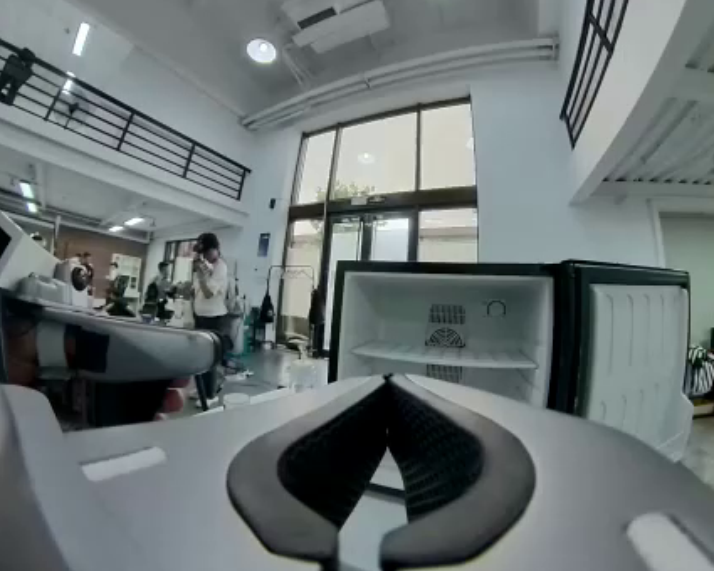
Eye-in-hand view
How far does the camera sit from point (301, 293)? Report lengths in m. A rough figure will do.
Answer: about 4.52m
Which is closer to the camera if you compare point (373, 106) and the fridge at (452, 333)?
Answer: the fridge at (452, 333)
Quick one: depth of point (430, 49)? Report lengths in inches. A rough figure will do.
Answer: about 112in
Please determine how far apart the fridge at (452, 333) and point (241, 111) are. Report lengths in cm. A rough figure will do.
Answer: about 565cm
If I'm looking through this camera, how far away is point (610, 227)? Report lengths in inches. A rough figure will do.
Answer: about 81in
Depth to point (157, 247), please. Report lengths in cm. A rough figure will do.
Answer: about 561cm
